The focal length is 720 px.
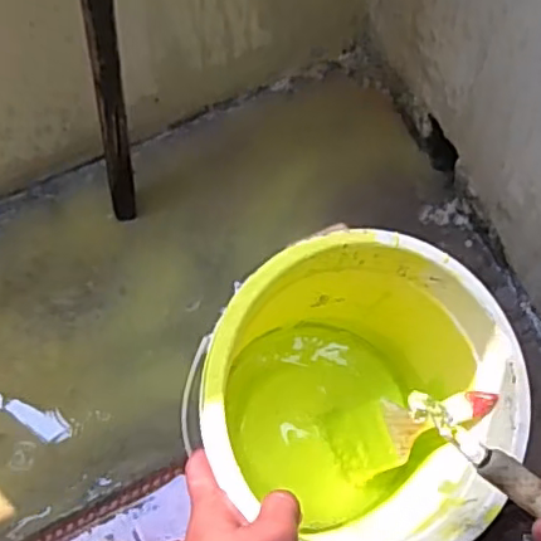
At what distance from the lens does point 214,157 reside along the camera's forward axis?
0.949 m

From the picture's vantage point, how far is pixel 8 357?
86.0cm

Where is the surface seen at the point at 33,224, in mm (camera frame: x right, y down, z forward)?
(-278, -45, 933)

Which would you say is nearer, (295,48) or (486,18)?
(486,18)

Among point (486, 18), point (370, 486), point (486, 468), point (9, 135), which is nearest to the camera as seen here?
point (486, 468)

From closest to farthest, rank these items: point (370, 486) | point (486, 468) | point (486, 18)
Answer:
point (486, 468)
point (370, 486)
point (486, 18)

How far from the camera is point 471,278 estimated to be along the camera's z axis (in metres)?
0.503

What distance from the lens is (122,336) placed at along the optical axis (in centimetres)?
85.6

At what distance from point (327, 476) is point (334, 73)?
0.582 meters

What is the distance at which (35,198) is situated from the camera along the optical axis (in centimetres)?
95.5

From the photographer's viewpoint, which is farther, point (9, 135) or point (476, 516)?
point (9, 135)

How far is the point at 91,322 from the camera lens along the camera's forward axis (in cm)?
86.8

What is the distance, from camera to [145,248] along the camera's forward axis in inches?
35.28

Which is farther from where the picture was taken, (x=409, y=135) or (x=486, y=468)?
(x=409, y=135)

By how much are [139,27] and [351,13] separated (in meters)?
0.280

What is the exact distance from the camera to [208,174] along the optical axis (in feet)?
3.070

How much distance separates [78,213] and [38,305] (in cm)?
12.3

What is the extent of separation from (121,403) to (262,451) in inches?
10.21

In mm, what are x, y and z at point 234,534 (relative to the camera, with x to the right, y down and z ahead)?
(-20, 143, 376)

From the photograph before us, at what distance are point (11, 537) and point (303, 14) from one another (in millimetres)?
689

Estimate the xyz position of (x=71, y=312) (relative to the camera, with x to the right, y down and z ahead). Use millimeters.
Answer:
(-227, 55, 878)

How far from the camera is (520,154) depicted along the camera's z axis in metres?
0.721

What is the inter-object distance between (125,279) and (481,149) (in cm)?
43.3
